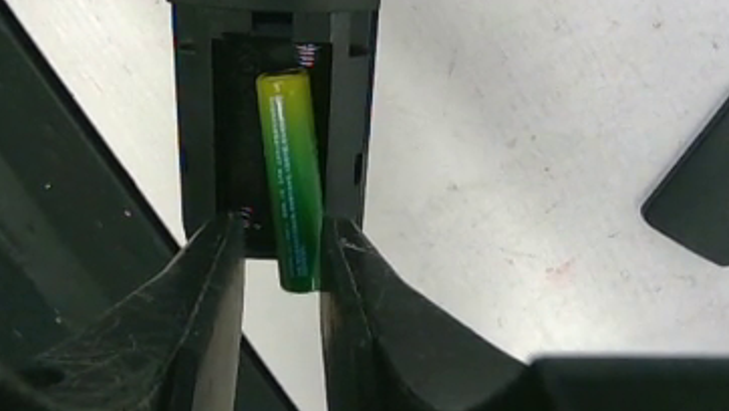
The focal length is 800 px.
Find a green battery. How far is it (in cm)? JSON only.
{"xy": [286, 113], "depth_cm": 14.5}
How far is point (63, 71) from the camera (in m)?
0.306
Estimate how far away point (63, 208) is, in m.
0.326
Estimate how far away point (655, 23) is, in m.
0.262
